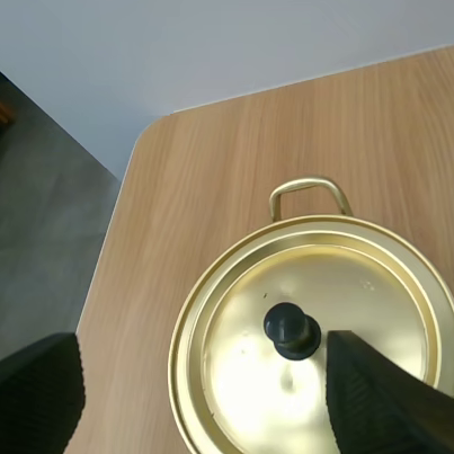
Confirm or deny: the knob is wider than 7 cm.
no
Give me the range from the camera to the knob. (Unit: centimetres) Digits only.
22.6
